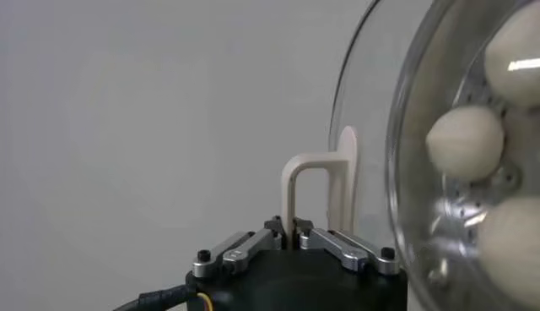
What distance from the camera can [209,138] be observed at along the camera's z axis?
1.778 ft

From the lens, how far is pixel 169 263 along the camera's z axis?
59.7cm

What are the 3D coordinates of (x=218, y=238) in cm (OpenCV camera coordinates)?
(-11.5, 16.9, 58.2)

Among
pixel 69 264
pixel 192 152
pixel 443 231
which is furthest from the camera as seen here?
pixel 69 264

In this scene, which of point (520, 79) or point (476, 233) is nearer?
point (520, 79)

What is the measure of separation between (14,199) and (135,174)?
0.967 feet

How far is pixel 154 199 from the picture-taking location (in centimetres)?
57.9

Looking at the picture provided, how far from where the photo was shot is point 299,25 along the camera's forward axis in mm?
494

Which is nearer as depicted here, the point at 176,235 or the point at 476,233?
the point at 476,233

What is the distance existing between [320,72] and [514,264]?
1.314 feet

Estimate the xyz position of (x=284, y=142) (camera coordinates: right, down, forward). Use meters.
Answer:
(0.023, -0.030, 0.537)

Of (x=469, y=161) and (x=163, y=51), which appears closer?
(x=469, y=161)

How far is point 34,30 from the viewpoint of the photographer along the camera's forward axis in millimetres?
541

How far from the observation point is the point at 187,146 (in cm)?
55.0

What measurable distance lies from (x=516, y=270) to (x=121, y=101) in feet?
2.039

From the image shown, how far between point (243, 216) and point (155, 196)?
0.621 ft

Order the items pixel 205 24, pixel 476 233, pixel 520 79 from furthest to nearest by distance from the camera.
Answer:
1. pixel 205 24
2. pixel 476 233
3. pixel 520 79

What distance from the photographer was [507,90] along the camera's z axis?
22.9cm

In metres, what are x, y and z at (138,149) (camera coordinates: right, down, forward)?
(-0.273, -0.018, 0.563)

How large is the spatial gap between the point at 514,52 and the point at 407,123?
13.0cm

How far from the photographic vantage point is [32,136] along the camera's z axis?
0.581 metres

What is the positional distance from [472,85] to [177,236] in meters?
0.562

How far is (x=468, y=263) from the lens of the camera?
0.284 m
